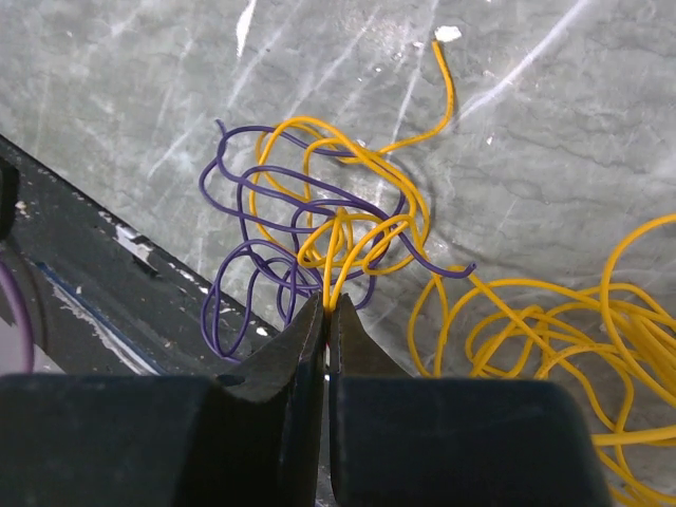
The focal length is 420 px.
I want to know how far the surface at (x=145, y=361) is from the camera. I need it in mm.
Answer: In camera coordinates, the surface at (x=145, y=361) has a depth of 229 mm.
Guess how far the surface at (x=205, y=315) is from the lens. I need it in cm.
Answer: The camera sees the surface at (x=205, y=315) at a depth of 20.4 cm.
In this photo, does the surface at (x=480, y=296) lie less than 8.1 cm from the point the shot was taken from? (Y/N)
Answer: N
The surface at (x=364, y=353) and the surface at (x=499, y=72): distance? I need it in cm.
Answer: The direct distance between the surface at (x=364, y=353) and the surface at (x=499, y=72) works out to 9.9 cm.
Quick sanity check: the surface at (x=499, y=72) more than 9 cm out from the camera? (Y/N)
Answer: Y
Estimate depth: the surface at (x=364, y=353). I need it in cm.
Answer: From the lens, the surface at (x=364, y=353) is about 9.0 cm away.
